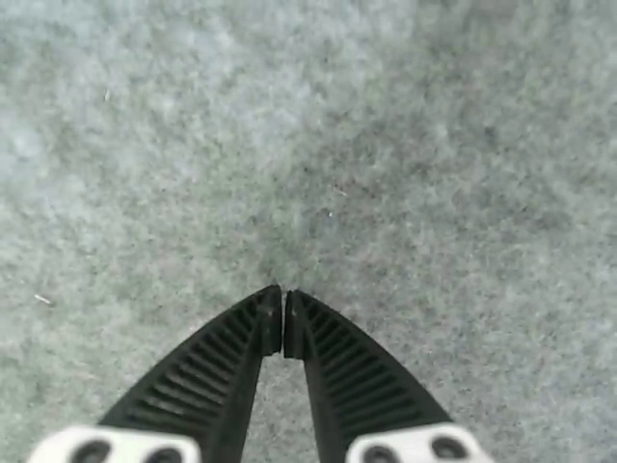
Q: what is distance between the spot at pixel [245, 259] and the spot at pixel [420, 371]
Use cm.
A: ~6.5 centimetres
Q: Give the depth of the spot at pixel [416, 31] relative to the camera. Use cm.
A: ~11.0 centimetres
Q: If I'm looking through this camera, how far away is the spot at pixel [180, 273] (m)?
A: ~0.126 metres
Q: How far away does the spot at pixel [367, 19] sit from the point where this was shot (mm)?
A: ~109 millimetres
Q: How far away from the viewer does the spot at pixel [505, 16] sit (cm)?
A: ~11.0 centimetres
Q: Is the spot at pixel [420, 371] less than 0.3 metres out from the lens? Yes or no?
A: Yes
